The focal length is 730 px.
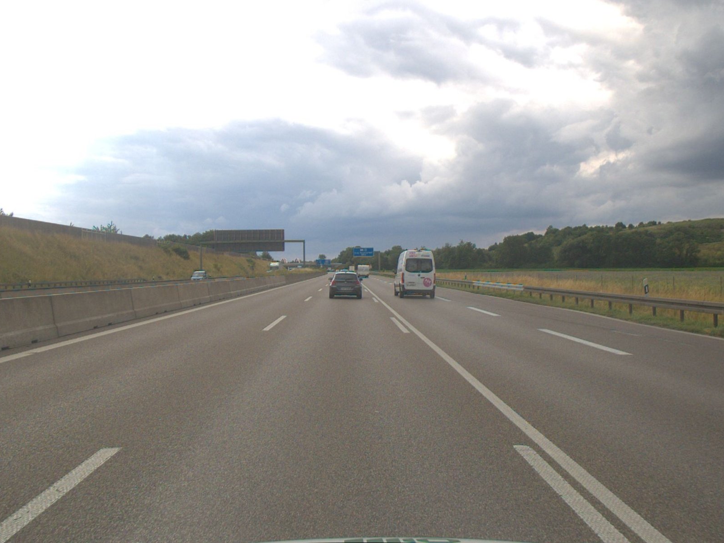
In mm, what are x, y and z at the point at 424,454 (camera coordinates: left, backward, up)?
(-546, -6358, -1517)

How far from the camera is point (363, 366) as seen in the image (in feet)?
39.6

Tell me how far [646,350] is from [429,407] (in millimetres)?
8334

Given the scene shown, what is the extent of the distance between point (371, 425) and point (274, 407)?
144cm

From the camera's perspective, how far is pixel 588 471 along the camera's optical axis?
589 cm

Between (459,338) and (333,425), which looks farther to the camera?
(459,338)

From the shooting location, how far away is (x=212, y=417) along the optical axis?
25.8 ft

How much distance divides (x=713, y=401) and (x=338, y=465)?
598cm

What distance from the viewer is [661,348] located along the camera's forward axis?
1559 cm

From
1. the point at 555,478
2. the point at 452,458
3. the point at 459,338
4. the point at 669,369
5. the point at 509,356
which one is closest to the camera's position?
the point at 555,478

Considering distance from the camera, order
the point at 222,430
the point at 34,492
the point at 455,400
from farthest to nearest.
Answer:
the point at 455,400
the point at 222,430
the point at 34,492

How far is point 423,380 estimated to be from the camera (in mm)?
10640

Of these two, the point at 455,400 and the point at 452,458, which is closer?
the point at 452,458

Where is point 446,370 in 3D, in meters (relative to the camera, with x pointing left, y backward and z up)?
(-1.36, -11.72, -1.52)

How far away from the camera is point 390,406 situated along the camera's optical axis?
8523 millimetres

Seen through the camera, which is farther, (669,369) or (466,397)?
(669,369)

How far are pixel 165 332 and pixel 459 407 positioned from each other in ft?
37.8

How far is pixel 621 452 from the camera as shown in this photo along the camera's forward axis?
6526 mm

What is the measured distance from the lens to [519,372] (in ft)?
38.6

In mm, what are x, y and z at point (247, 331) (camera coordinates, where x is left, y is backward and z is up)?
(2994, -19071, -1481)

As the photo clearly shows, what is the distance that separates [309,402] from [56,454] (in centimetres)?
319

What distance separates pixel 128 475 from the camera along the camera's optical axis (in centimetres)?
566

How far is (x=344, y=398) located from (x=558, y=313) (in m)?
20.3
